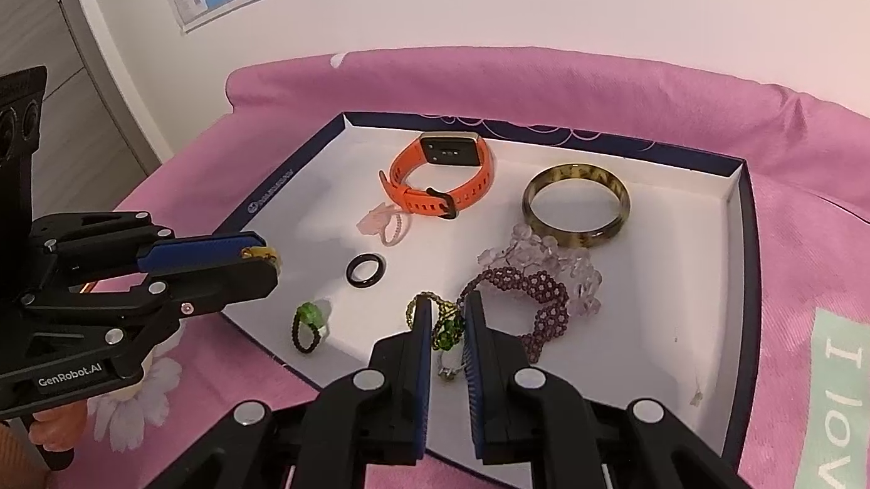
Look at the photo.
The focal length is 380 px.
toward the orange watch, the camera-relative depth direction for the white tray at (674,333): farther
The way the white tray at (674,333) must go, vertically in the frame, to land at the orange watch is up.
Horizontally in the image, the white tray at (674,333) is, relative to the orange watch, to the right.
